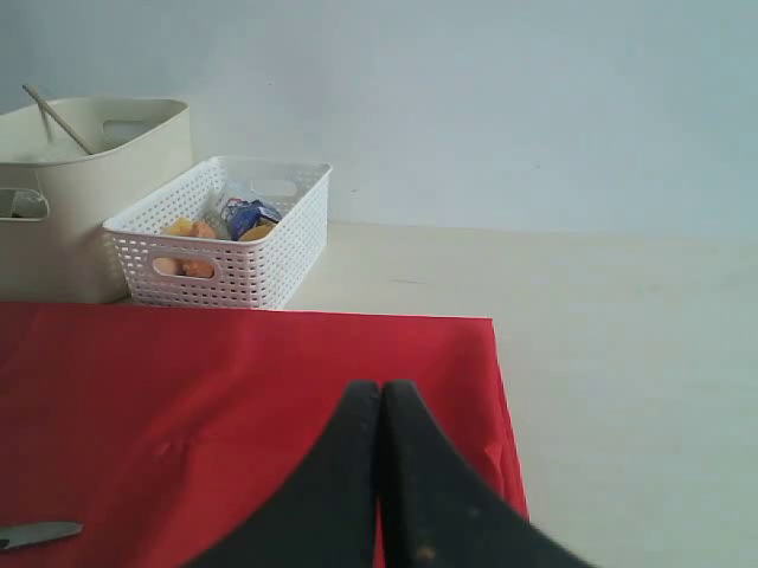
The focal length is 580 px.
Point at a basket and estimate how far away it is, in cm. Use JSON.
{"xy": [258, 272], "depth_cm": 48.1}
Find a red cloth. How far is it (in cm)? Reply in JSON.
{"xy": [154, 423], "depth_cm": 39.4}
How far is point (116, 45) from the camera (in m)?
0.654
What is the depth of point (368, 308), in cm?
53.8
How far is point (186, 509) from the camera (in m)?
0.335
